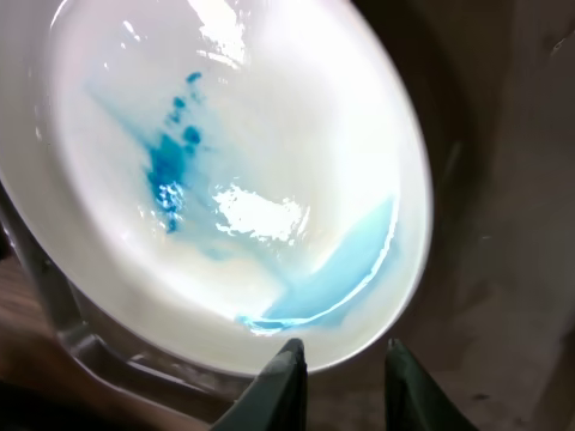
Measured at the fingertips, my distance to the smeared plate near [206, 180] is 10cm.
